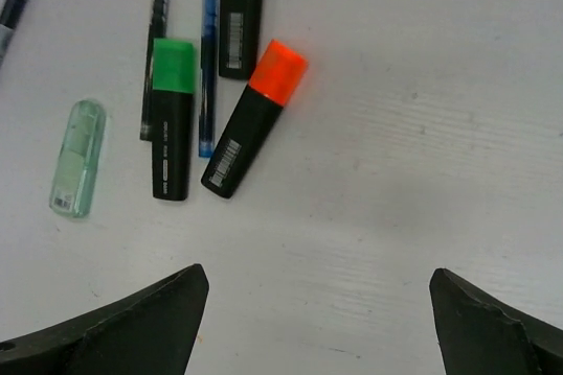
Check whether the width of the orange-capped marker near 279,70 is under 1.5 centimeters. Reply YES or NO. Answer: NO
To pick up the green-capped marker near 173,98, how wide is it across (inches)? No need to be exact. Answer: Around 1 inch
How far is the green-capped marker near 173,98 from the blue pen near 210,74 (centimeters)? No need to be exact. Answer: Around 3 centimeters
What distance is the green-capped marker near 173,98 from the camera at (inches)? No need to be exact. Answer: Around 10 inches
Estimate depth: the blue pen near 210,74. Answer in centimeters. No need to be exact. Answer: Around 27 centimeters
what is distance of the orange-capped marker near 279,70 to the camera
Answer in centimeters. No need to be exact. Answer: Around 25 centimeters
